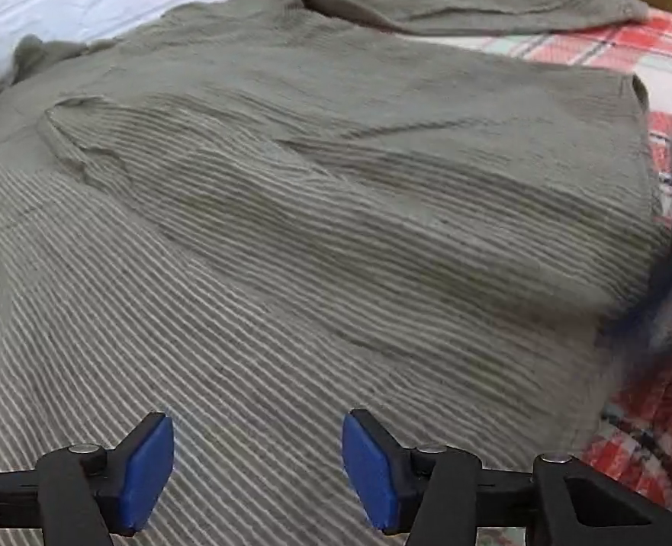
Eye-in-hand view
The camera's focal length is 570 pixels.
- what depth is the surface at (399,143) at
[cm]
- ~33 cm
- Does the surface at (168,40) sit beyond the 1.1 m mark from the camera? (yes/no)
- No
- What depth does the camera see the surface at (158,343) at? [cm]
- ~23 cm
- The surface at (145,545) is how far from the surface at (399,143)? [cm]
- ~25 cm
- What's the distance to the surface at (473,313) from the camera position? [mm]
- ~221 mm
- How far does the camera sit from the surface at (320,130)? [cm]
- ~35 cm
